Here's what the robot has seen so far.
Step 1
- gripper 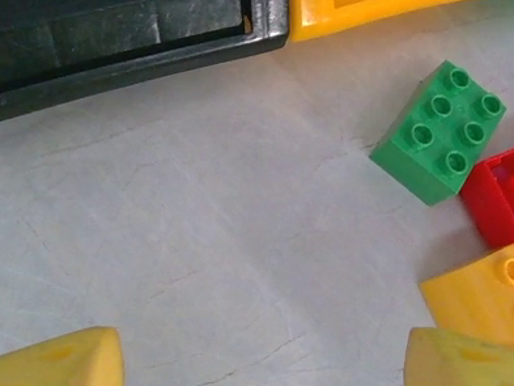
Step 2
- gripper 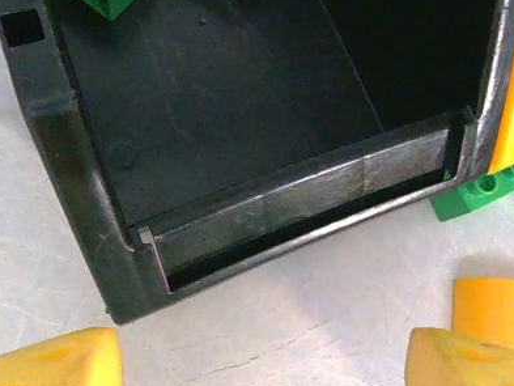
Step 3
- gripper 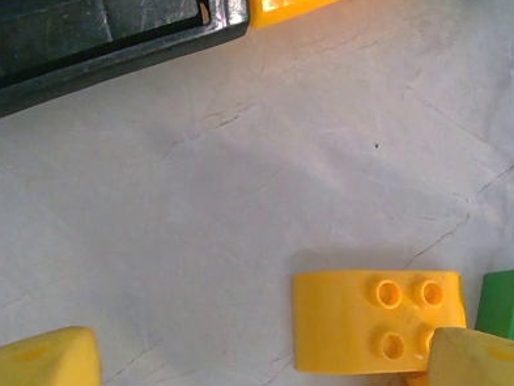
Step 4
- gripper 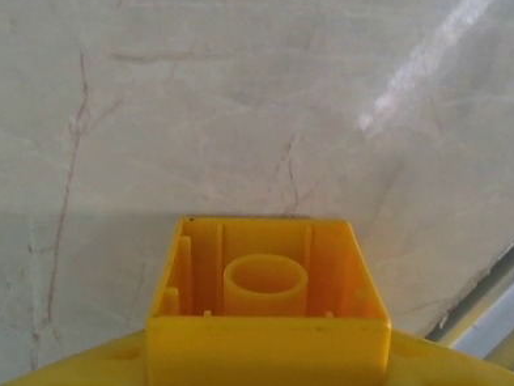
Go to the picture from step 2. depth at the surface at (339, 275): 176 mm
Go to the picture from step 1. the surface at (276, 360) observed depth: 175 mm
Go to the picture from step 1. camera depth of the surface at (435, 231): 202 mm
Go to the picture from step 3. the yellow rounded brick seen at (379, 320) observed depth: 164 mm
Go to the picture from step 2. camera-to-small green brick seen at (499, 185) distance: 175 mm
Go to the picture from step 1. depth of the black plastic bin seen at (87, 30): 148 mm
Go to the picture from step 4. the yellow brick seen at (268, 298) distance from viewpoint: 81 mm
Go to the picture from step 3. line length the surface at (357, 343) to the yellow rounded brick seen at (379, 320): 10 mm
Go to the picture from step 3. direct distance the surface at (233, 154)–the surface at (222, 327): 60 mm
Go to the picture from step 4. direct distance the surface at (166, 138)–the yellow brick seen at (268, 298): 34 mm
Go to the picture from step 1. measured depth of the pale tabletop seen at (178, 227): 179 mm
